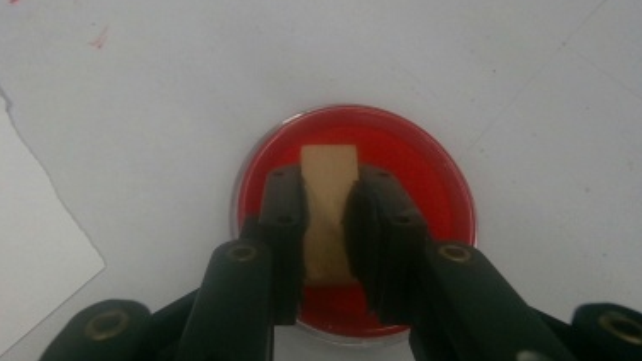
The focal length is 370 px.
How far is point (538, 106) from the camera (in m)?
0.153
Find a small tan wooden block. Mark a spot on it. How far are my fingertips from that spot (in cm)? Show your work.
Where the fingertips would meet: at (326, 207), depth ≈ 11.2 cm
Small tan wooden block: at (329, 164), depth ≈ 9.5 cm
Ahead = object depth − fingertip depth = 9.5 − 11.2 = -1.7 cm
Right of the fingertips ≈ -0.1 cm
Down from the fingertips ≈ -1.2 cm
Distance = √(ahead² + right² + down²) = √((-1.7)² + (-0.1)² + (-1.2)²) = 2.1 cm
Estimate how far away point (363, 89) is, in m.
0.151
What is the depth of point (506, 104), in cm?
15.3
